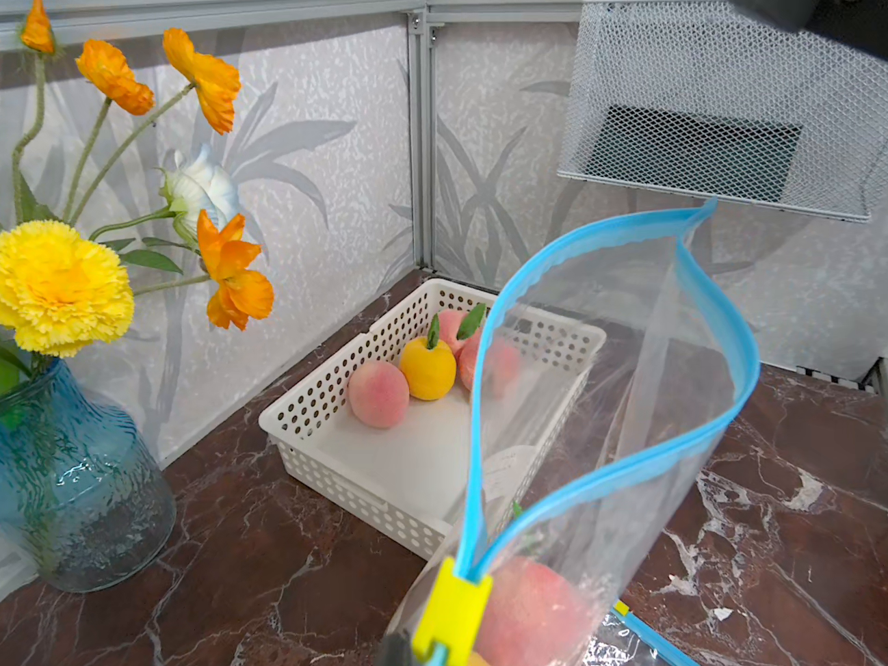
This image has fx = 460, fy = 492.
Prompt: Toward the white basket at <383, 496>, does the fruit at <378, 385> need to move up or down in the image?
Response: down

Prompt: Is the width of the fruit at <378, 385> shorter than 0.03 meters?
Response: no

